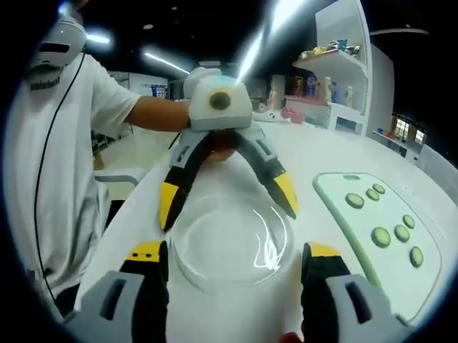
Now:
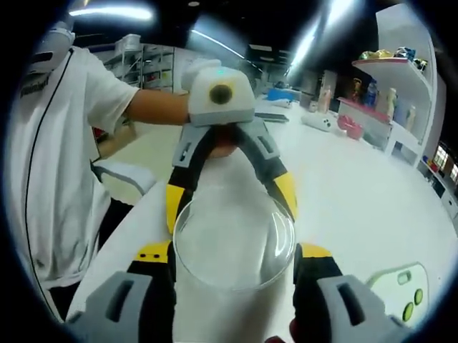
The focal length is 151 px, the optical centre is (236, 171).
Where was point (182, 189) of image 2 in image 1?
moved
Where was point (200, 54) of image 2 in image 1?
[153, 77]
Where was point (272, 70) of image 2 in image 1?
hidden
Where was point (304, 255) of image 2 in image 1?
on the gripper
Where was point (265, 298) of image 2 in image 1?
[249, 183]
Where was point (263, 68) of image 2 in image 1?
hidden
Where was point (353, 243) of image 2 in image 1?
[296, 163]
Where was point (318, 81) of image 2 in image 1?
[267, 86]
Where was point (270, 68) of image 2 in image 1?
hidden
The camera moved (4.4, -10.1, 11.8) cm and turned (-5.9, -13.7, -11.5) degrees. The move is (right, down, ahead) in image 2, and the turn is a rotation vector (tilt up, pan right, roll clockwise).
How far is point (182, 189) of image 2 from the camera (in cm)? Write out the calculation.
Match in image 1: it moved, so can't triangulate
Estimated depth ≈ 13.7 cm
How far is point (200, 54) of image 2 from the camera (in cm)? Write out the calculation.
Match in image 1: (153, 77)
Lens distortion: too large to triangulate
Estimated depth ≈ 441.1 cm
